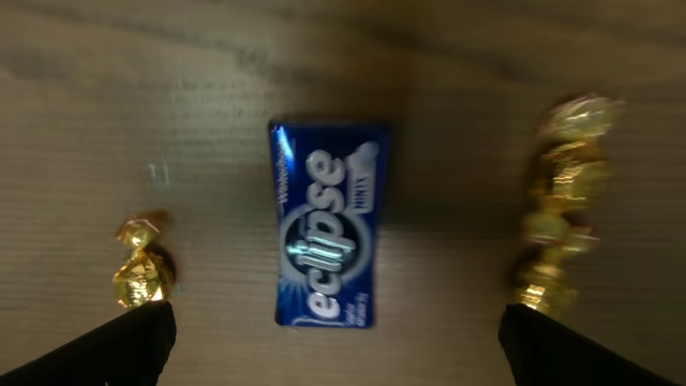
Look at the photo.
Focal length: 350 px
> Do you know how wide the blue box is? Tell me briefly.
Best guess: 3.1 centimetres.
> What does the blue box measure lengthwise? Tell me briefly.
It's about 6.9 centimetres long.
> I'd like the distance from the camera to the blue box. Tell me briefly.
Approximately 10.6 centimetres.
